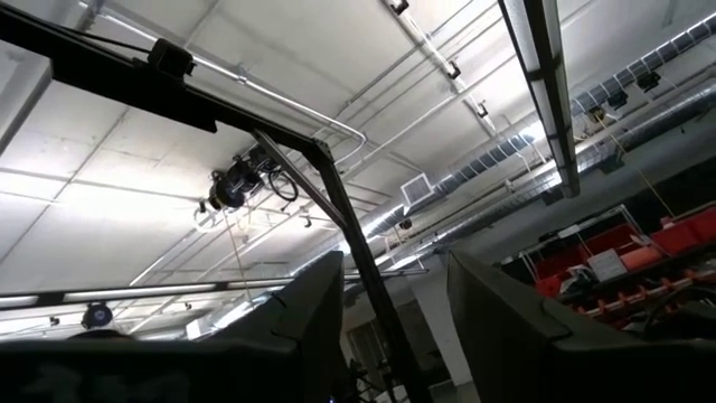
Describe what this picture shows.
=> A tilted, upward view past two dark gripper fingers shows a white industrial ceiling with pipes, ducts and lights, a black metal frame, and red bins on a rack to the right.
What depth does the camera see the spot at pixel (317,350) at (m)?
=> Looks like 0.07 m.
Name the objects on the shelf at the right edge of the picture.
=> They are red bins on a rack.
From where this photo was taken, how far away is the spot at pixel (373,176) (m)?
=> 4.15 m, roughly.
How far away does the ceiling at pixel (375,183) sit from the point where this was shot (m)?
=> Looks like 4.32 m.
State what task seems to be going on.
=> No clear task; the gripper is empty
